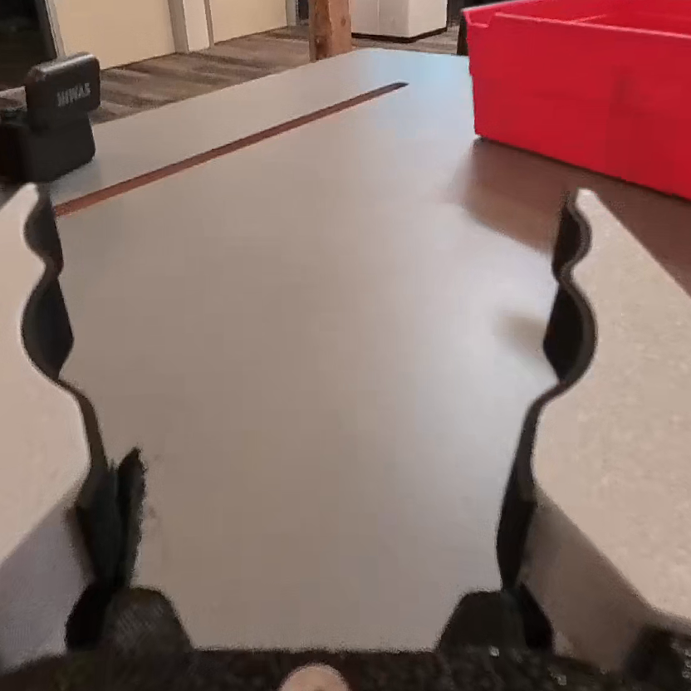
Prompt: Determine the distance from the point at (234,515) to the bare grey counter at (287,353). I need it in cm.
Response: 9

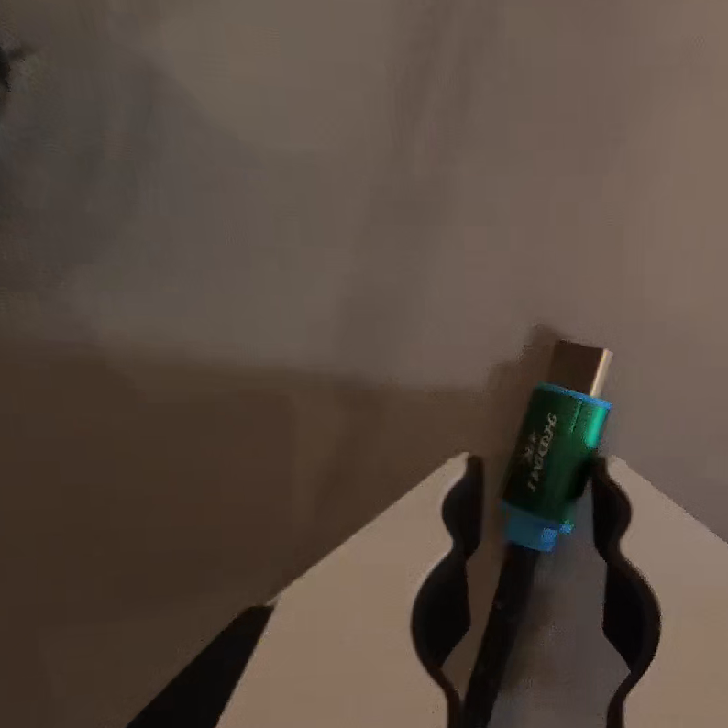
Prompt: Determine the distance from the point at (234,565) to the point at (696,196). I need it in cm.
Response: 13

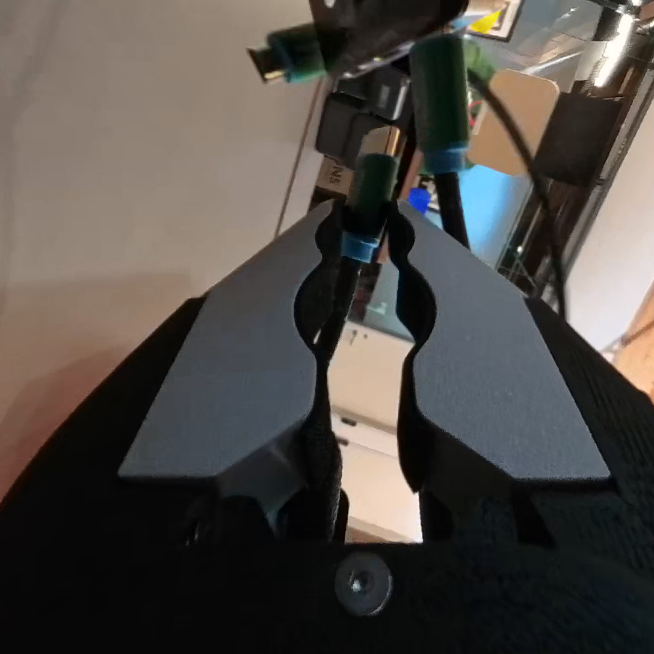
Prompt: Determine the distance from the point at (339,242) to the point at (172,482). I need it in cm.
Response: 8

